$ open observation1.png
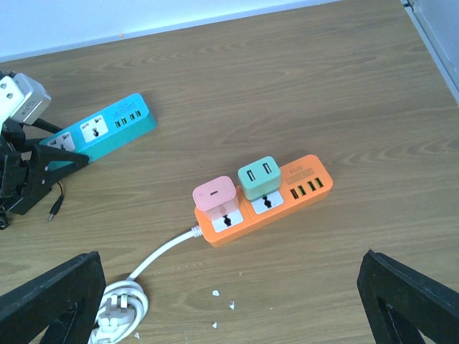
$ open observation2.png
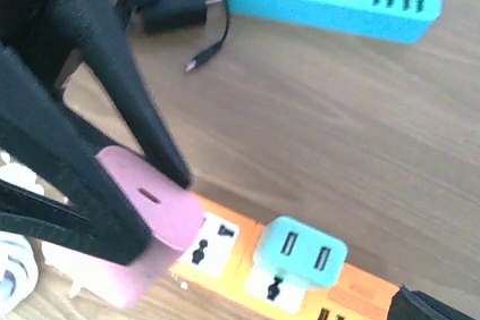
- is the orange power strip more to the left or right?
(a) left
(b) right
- b
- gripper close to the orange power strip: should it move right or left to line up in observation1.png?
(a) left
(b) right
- b
